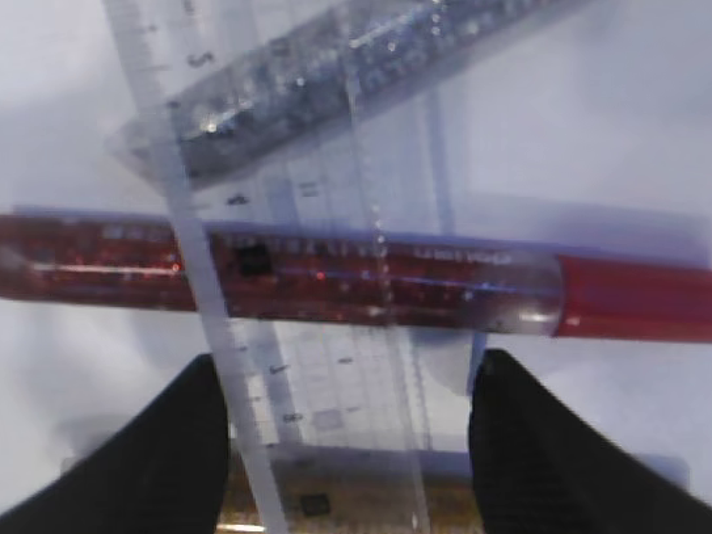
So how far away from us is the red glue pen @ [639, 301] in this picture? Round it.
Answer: Its depth is about 0.11 metres.
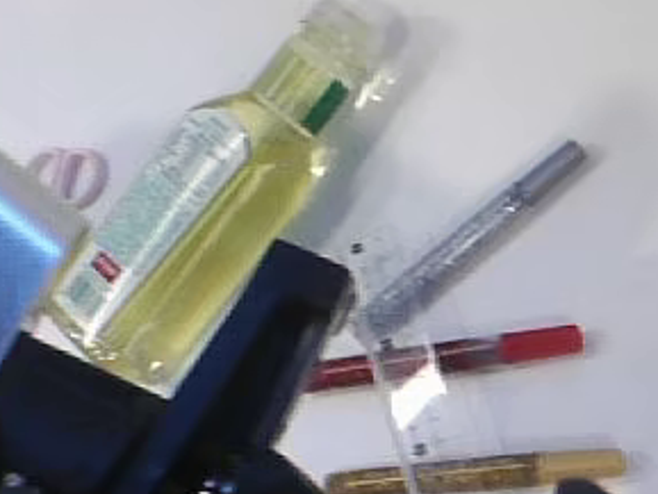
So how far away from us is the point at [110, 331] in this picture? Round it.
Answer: Its depth is about 0.51 metres.
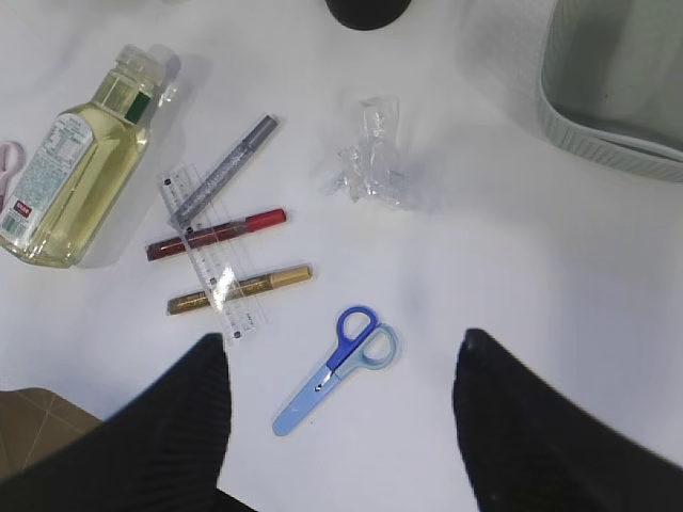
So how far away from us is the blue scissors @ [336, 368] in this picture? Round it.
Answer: Its depth is about 0.42 metres.
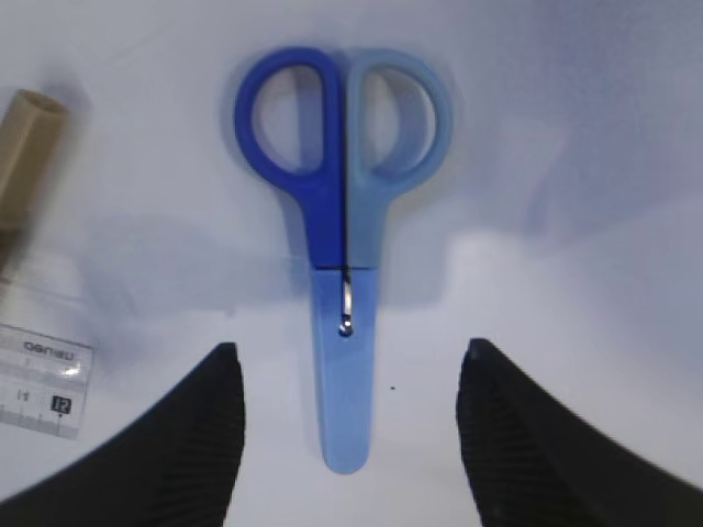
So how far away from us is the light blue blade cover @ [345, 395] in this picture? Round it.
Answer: Its depth is about 0.16 metres.
